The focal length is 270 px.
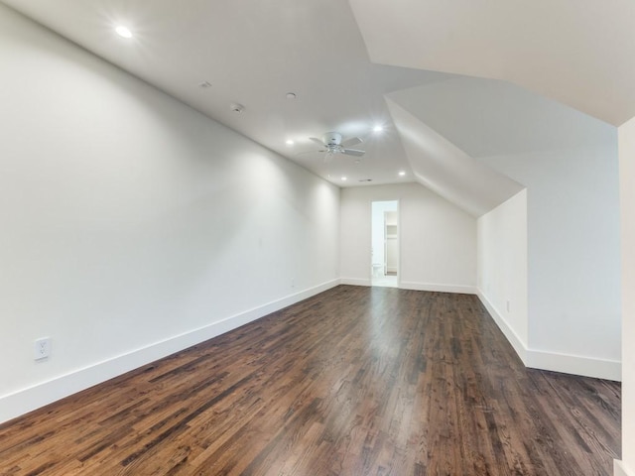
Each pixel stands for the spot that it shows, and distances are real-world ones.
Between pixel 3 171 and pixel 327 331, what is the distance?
3359mm

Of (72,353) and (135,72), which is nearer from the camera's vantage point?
(72,353)

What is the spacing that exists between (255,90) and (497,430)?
133 inches

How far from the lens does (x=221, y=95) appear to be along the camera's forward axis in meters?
2.84

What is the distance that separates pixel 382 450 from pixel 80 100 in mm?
3313

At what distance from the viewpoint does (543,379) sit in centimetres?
243

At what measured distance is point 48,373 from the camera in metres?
2.00

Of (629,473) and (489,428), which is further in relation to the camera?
(489,428)

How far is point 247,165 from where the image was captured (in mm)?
4031

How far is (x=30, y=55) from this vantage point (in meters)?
1.93

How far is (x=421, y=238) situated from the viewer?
684cm

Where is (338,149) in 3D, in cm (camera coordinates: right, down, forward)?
(30, -126, 389)

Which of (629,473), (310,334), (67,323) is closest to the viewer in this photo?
(629,473)

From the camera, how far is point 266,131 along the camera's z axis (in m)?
3.75

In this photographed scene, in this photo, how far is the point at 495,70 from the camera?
1.42 m

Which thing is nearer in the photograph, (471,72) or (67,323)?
(471,72)

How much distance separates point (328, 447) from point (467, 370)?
1.69 meters

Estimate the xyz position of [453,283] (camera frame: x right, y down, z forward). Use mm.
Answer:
(3243, 1073, 6508)

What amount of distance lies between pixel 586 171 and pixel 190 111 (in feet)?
13.4

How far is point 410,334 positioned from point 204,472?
2.80 metres

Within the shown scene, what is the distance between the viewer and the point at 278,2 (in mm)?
1688

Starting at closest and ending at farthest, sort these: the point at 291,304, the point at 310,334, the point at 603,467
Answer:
the point at 603,467
the point at 310,334
the point at 291,304

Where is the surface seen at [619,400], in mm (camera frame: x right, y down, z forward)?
(2291, 1230, 2076)
